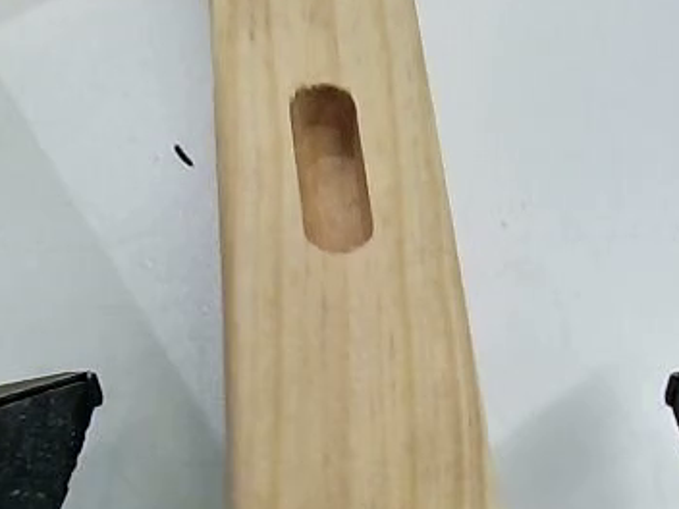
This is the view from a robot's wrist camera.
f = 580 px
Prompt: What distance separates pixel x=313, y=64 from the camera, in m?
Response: 0.111 meters.

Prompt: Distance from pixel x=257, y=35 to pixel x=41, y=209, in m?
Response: About 0.063 meters, straight-line.

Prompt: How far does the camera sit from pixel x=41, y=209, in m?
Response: Somewhere near 0.139 meters.

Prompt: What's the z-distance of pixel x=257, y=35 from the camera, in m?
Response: It's about 0.114 meters away.

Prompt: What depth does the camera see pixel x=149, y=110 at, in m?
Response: That's 0.148 meters.

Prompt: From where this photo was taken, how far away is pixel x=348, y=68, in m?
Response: Its depth is about 0.111 meters.

